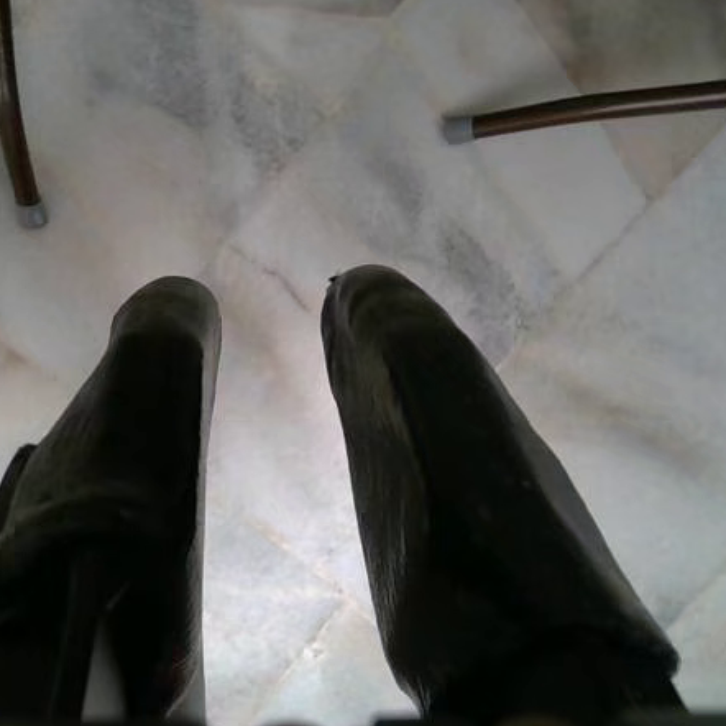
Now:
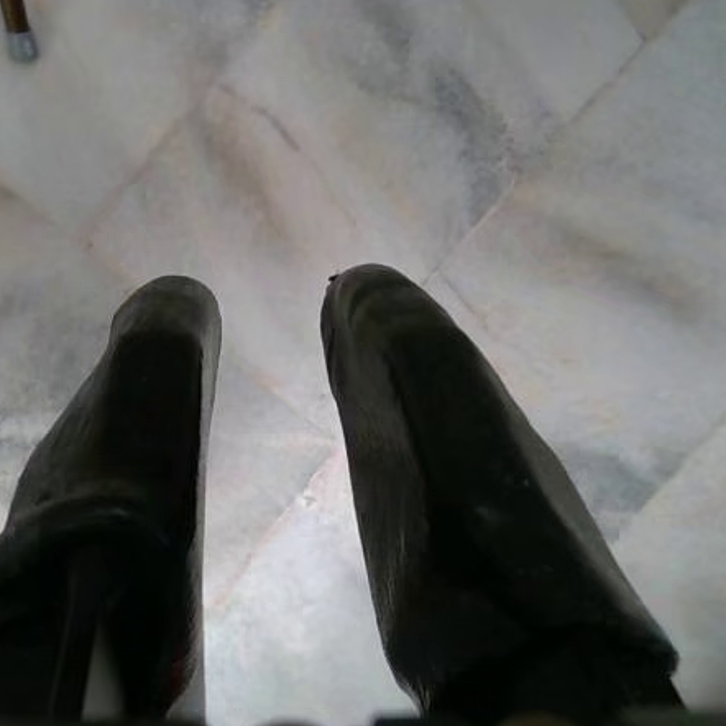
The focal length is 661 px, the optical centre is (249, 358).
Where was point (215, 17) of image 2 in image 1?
[227, 177]
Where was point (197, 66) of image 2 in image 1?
[208, 226]
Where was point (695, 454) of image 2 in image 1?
[693, 602]
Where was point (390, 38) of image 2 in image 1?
[400, 198]
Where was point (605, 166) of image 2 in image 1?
[610, 323]
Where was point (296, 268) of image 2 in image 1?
[305, 429]
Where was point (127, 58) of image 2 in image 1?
[137, 218]
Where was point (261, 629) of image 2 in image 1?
out of view
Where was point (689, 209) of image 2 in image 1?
[690, 364]
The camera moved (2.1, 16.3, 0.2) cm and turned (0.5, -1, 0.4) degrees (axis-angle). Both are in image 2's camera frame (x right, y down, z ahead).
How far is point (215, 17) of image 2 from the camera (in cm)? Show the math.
Match in image 1: (227, 177)
Lens distortion: small
With the camera's turn undone = (227, 177) rotated by (-0.5, 1, -0.4) degrees = (237, 183)
Parallax in y = 183 − 17 = 166 px
Pixels from centre = 183 − 358 = -175 px
Depth = (focal length × move down − pixels from centre × move ahead) / parallax = (661 × 16.3 − (-175) × 0.2) / 166 = (10774.3 − (-35)) / 166 = 10809.3 / 166 = 65.1 cm
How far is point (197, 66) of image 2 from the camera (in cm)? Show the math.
Match in image 1: (208, 226)
Lens distortion: small
With the camera's turn undone = (208, 226) rotated by (-0.5, 1, -0.4) degrees = (219, 232)
Parallax in y = 232 − 66 = 166 px
Pixels from centre = 232 − 358 = -126 px
Depth = (focal length × move down − pixels from centre × move ahead) / parallax = (661 × 16.3 − (-126) × 0.2) / 166 = (10774.3 − (-25.2)) / 166 = 10799.5 / 166 = 65.1 cm
